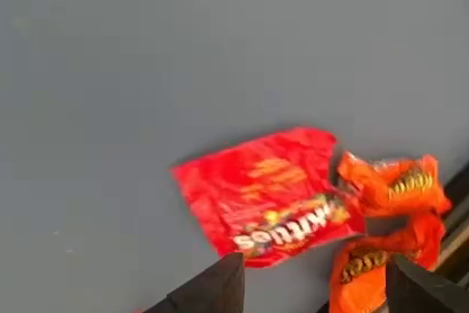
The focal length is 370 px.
Q: Quick one: tapping the red candy wrapper seen at <271, 209> to move it nearer the crinkly orange candy wrapper seen at <363, 257>. left or right side, as seen in the image? Format: JSON
A: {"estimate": "left"}
Q: If this image were a map with north pointing up, which of the red candy wrapper seen at <271, 209> or the crinkly orange candy wrapper seen at <363, 257> would lie further north? Format: JSON
A: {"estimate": "the red candy wrapper"}
Q: If the red candy wrapper seen at <271, 209> rolls and bumps the crinkly orange candy wrapper seen at <363, 257>, does the crinkly orange candy wrapper seen at <363, 257> get pushed right or left as the camera sees it? Format: JSON
A: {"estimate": "right"}
Q: With scissors working up from the picture's bottom, which of the crinkly orange candy wrapper seen at <363, 257> or the red candy wrapper seen at <271, 209> do they reach first? Format: JSON
A: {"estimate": "the crinkly orange candy wrapper"}
